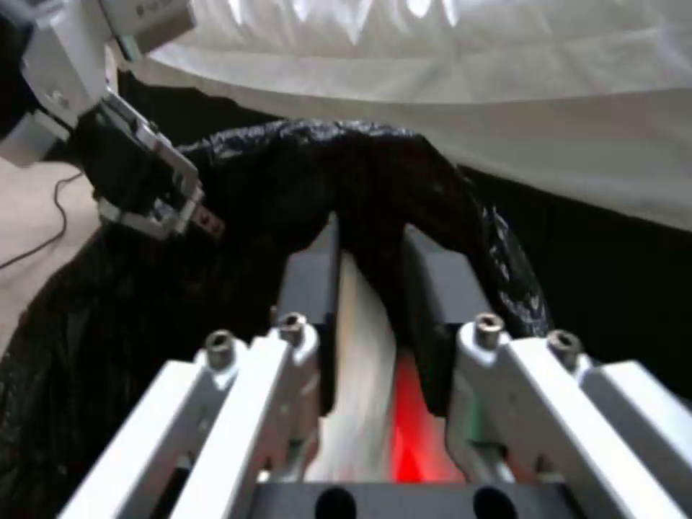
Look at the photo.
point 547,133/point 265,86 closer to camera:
Point 547,133.
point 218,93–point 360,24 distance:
28.5 cm.
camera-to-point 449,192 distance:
18.5 cm.
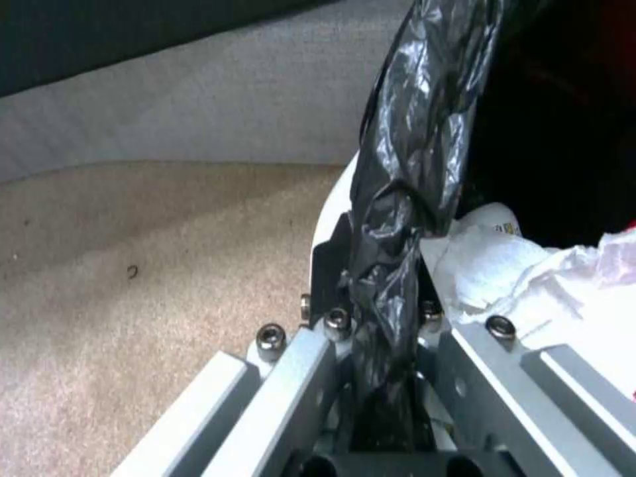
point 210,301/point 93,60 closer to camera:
Point 93,60.
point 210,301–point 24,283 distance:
27.6 cm.
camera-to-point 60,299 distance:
42.9 cm.
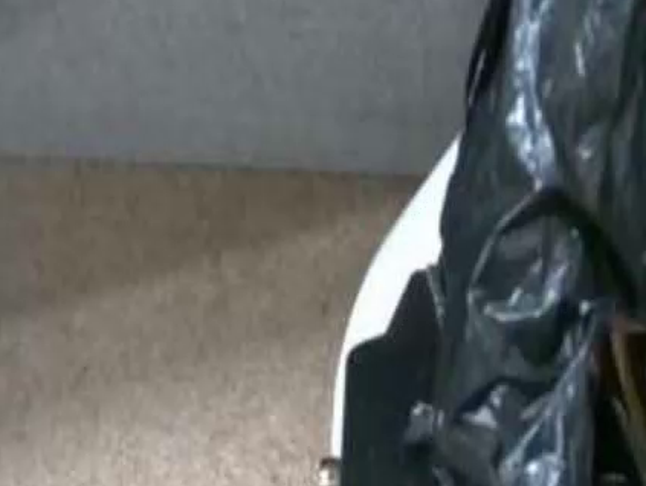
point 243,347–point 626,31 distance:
35.9 cm.
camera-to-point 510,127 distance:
9.6 cm.
